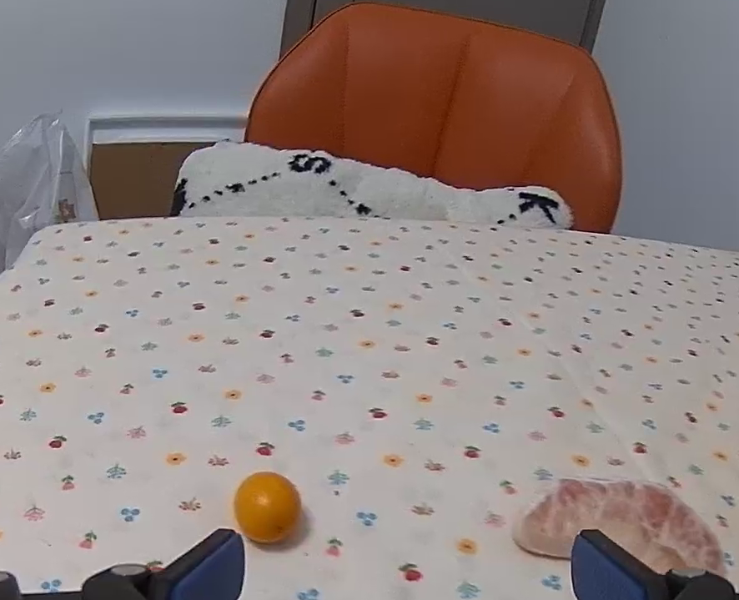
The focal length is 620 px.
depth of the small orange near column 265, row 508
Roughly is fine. 8 in
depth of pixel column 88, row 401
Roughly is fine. 10 in
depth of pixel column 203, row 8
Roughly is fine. 57 in
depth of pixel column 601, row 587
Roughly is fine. 5 in
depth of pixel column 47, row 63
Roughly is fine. 55 in
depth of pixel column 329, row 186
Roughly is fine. 28 in
